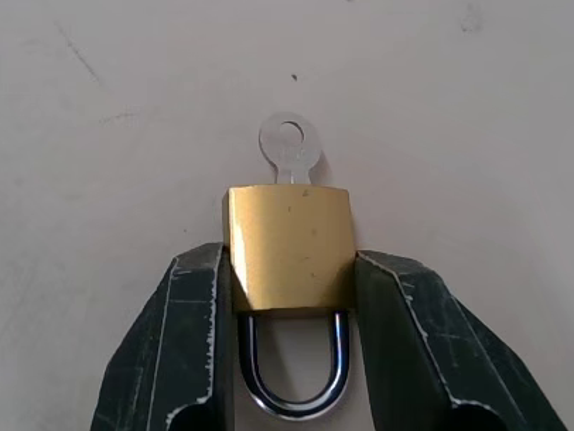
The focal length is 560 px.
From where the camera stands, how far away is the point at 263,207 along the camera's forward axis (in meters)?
0.10

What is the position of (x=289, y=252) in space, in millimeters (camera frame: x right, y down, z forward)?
(0, 7, 100)

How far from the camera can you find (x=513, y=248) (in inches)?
4.54

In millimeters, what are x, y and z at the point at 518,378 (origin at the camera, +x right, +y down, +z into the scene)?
(28, 20, 68)

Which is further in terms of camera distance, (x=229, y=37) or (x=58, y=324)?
(x=229, y=37)

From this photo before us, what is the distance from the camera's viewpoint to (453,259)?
110 mm

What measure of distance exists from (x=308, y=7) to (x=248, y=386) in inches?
3.42

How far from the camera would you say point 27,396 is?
0.290ft

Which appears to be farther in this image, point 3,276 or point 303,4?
point 303,4

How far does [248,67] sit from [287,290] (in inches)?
2.05

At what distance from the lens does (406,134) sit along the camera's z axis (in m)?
0.12

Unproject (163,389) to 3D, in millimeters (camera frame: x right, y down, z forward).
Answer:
(-14, 20, 64)

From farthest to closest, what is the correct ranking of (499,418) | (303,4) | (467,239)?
(303,4)
(467,239)
(499,418)

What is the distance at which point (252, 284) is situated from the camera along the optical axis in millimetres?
99

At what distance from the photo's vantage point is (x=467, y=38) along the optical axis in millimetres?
138

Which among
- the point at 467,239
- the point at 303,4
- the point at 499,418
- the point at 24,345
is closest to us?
the point at 499,418

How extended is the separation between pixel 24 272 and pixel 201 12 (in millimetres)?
69

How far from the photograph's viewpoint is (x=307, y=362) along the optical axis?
10.4 cm

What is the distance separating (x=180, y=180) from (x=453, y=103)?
63 mm

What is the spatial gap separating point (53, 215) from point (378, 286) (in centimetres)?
6.0

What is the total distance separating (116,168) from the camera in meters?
0.11

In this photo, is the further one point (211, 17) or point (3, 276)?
point (211, 17)
